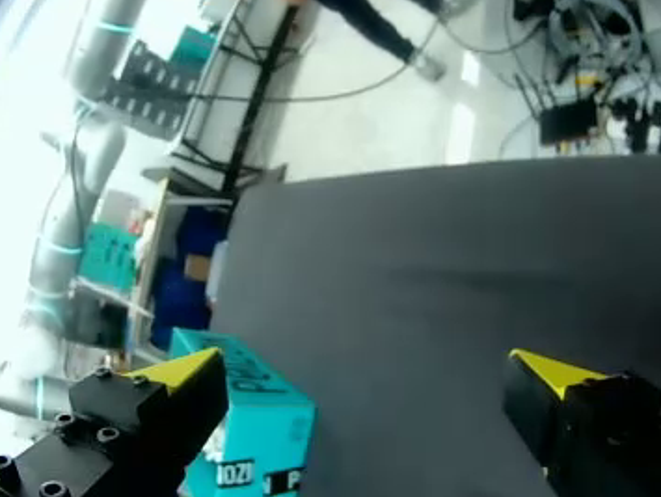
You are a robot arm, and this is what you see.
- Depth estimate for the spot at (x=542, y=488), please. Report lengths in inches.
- Approximately 12.1 in.
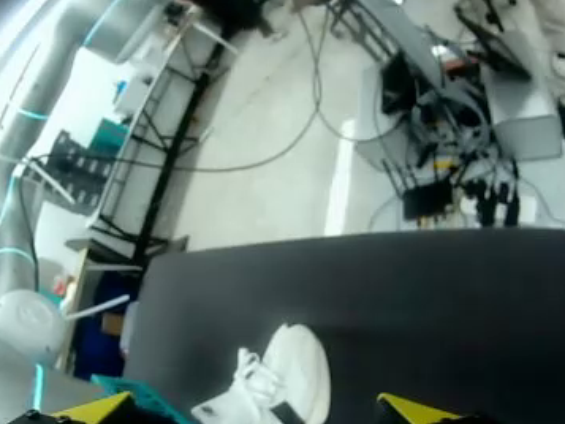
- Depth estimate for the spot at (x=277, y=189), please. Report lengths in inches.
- Approximately 81.9 in.
